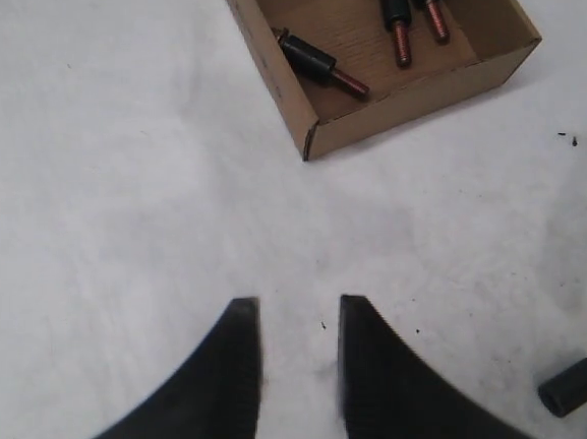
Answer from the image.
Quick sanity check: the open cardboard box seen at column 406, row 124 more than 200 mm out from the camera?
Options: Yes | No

Yes

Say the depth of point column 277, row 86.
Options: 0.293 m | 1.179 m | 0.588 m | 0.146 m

0.293 m

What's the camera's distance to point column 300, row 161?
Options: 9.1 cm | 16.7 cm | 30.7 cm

30.7 cm

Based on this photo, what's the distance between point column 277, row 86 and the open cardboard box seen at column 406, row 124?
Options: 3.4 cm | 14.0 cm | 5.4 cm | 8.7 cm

8.7 cm

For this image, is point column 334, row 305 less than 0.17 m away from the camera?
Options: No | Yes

No

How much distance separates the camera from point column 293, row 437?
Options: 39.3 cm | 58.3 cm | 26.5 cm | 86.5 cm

26.5 cm

